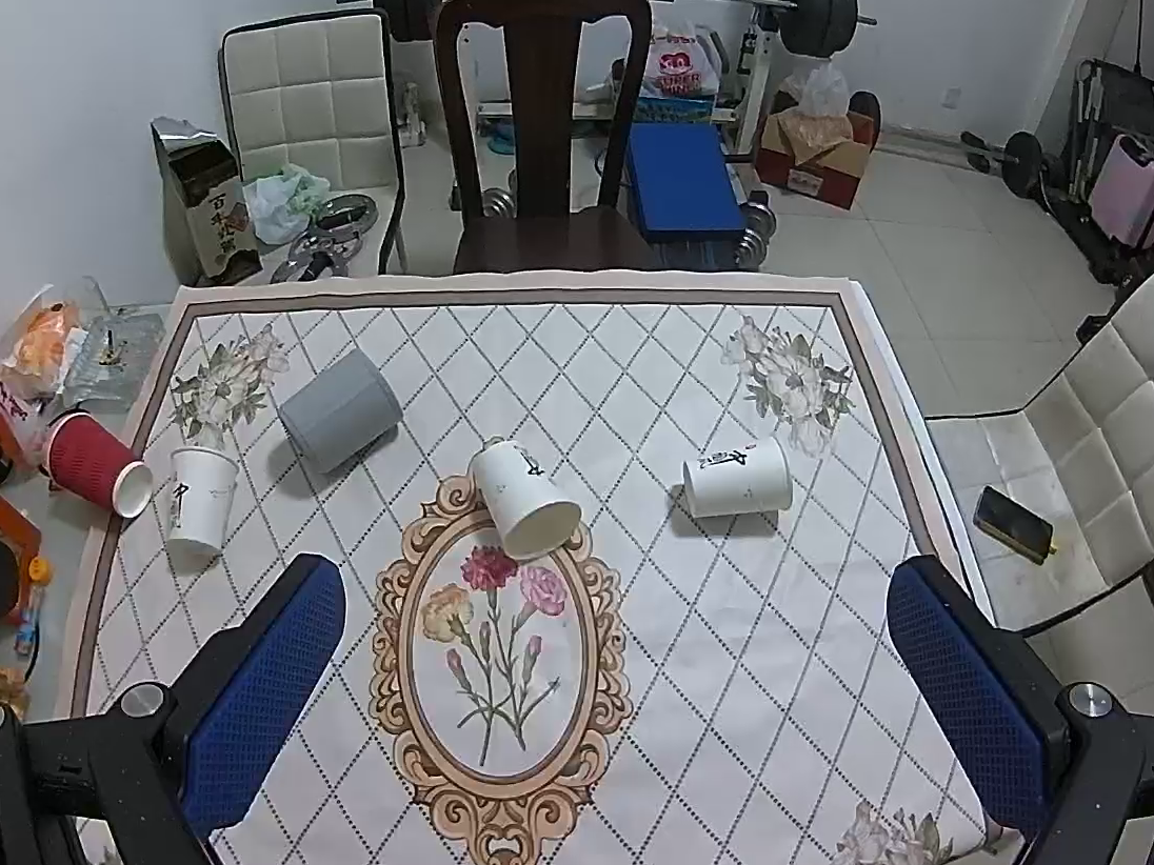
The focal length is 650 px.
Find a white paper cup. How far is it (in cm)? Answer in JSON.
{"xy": [524, 497], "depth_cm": 51.1}
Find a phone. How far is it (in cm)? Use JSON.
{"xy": [1014, 520], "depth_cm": 91.1}
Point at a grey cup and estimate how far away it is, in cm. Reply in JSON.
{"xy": [340, 413], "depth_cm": 54.5}
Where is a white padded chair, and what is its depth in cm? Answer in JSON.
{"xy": [1138, 460], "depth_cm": 80.0}
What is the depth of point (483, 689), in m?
0.466
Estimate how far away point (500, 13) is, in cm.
107.9
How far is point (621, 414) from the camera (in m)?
0.651
